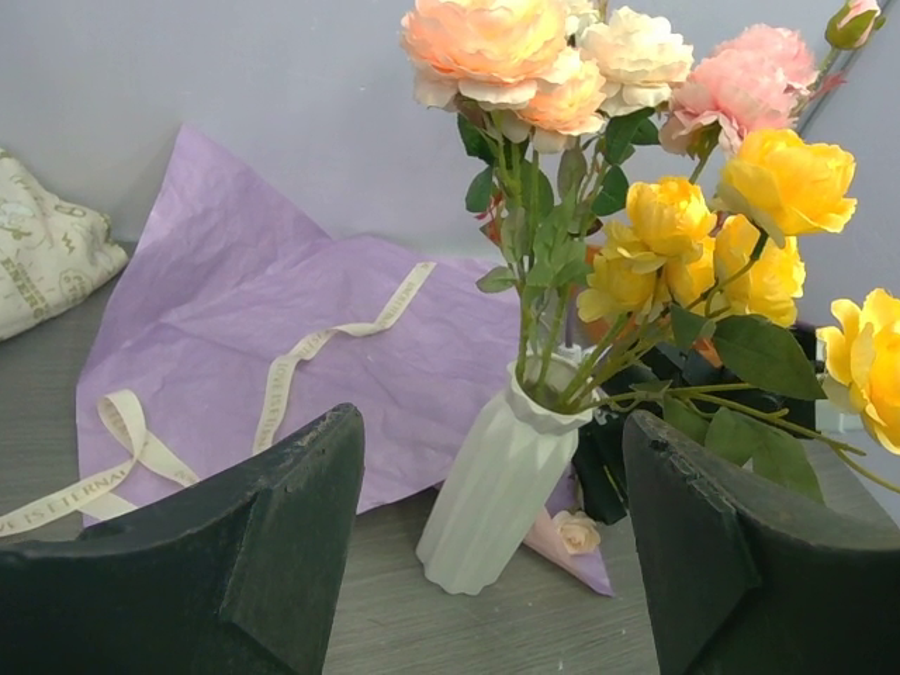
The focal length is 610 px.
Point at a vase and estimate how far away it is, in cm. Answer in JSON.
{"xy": [523, 439], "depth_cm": 42.6}
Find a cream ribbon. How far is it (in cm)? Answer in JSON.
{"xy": [89, 498], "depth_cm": 49.2}
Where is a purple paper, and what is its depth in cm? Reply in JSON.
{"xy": [241, 280], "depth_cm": 74.5}
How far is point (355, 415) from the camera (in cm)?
14.0
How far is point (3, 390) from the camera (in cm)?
53.9
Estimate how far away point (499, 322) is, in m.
0.869
